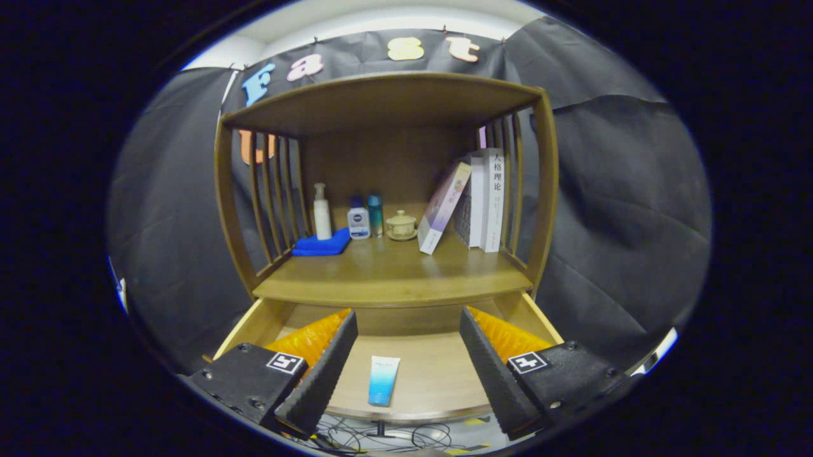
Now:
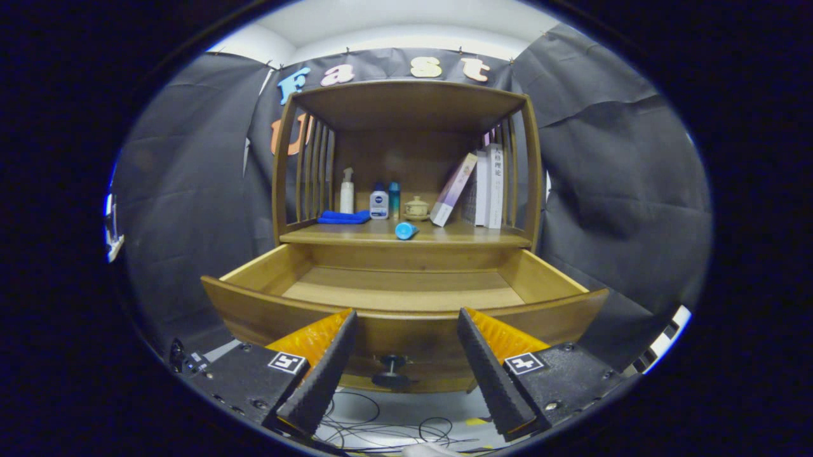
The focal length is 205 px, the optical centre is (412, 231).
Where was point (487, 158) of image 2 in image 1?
[484, 166]
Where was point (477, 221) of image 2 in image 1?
[472, 242]
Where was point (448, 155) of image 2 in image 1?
[436, 155]
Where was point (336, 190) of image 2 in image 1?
[309, 207]
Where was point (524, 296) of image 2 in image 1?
hidden
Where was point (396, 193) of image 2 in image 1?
[376, 207]
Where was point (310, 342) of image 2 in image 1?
on the gripper
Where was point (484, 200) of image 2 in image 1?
[481, 219]
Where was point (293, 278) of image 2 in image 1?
[279, 325]
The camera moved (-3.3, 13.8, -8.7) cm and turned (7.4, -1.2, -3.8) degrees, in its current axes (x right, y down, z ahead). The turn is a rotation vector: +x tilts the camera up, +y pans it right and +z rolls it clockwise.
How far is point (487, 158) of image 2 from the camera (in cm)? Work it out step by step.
In image 1: (484, 166)
Lens distortion: too large to triangulate
Estimated depth ≈ 52.1 cm
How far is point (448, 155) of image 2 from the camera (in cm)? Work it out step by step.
In image 1: (436, 155)
Lens distortion: too large to triangulate
Estimated depth ≈ 67.9 cm
